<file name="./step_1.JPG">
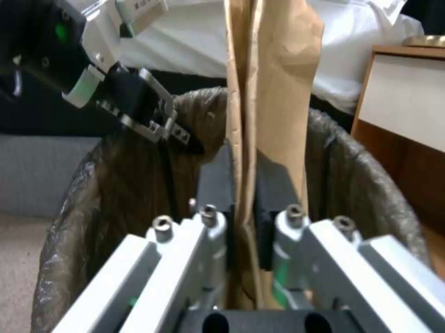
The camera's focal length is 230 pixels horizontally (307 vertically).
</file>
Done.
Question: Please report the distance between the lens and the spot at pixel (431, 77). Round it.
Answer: Looks like 21 inches.

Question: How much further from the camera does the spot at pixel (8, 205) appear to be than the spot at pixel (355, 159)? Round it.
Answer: Around 14 inches, I think.

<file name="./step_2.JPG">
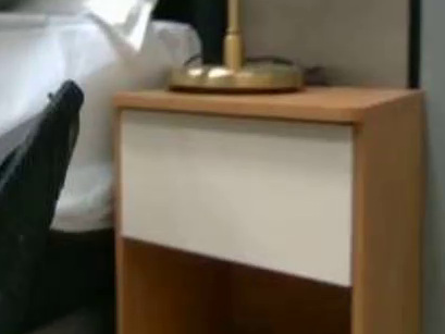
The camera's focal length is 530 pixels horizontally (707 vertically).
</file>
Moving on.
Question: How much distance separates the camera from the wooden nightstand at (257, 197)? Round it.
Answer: About 27 inches from the camera.

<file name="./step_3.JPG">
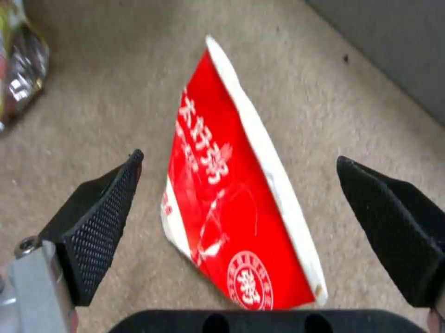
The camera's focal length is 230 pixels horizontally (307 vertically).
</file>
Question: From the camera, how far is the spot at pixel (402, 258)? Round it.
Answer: The spot at pixel (402, 258) sits about 3 inches away.

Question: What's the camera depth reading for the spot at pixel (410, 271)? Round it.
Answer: Roughly 3 inches.

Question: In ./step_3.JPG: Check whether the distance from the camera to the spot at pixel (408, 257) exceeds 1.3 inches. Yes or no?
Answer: yes

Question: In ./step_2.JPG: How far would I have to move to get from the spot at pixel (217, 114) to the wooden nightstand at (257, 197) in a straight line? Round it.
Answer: Estimated: 4 inches.

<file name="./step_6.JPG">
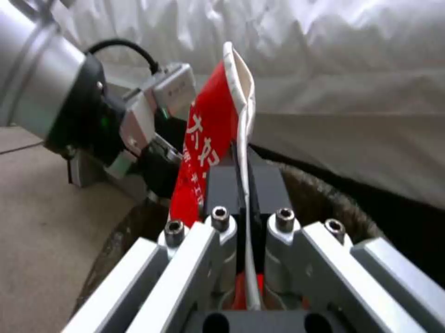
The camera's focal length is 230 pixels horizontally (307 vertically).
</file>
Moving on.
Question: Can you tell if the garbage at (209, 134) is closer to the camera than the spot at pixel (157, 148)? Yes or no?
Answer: yes

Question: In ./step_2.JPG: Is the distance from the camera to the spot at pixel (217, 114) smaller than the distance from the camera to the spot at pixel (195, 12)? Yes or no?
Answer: yes

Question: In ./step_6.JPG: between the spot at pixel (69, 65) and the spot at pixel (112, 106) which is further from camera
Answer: The spot at pixel (112, 106).

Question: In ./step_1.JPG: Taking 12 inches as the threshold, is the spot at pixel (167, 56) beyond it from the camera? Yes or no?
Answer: yes

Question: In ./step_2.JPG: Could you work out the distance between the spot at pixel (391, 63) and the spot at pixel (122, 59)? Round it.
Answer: It comes to 17 inches.

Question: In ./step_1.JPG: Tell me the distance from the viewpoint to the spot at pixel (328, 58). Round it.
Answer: Maybe 24 inches.

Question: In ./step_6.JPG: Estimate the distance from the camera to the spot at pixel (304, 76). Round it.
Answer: 11 inches or so.

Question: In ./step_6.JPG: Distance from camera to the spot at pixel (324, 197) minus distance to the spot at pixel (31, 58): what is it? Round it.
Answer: Close to 4 inches.

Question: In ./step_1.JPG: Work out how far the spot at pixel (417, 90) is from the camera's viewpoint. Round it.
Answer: The camera is 22 inches from the spot at pixel (417, 90).

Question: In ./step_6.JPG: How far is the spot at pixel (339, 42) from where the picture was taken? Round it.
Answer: That's 10 inches.

